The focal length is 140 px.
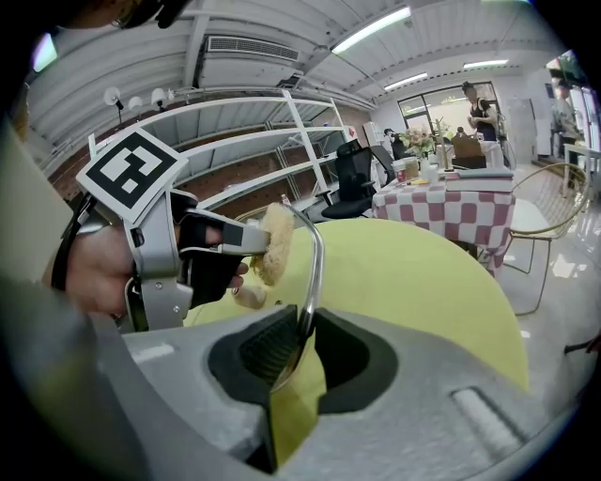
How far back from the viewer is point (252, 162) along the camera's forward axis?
1.761 m

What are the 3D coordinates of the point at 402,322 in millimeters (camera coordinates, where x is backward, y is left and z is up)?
(-113, -98, -91)

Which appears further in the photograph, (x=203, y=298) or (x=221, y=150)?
(x=221, y=150)

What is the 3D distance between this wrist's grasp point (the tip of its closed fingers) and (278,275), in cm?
5.7

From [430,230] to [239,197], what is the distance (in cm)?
189.8

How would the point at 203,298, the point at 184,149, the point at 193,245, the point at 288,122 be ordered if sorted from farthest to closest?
the point at 288,122 → the point at 184,149 → the point at 203,298 → the point at 193,245

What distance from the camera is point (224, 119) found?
3.949 ft

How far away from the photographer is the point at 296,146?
7.107 ft

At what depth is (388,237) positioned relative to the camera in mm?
244

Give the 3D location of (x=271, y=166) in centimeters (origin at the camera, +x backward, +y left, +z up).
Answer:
(-195.9, 49.7, 98.8)

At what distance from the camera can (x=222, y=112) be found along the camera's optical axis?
1046 millimetres

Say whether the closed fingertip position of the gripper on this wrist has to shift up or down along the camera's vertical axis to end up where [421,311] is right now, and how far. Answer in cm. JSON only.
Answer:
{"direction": "down", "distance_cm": 2.9}

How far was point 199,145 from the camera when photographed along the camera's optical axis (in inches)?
51.00

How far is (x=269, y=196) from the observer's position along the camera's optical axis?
1.969 meters

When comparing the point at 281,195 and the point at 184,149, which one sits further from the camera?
the point at 281,195

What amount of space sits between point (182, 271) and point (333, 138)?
2.824 m

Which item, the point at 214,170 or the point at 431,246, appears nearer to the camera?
the point at 431,246

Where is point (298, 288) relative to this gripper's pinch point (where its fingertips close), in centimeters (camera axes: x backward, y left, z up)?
(-10.9, 0.4, -3.5)

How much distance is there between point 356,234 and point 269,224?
0.204 metres

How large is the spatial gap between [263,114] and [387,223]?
2.050 metres

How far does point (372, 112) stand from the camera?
4.012 metres

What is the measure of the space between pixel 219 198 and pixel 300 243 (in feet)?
3.210

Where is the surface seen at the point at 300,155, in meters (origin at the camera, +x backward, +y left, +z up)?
(-2.283, 0.077, 1.355)

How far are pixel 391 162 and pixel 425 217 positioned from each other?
1470 millimetres

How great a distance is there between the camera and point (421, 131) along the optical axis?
0.475 metres

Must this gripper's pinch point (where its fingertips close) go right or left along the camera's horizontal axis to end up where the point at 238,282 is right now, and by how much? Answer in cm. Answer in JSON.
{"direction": "left", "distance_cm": 7.6}

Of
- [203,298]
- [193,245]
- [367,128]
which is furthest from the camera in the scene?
[367,128]
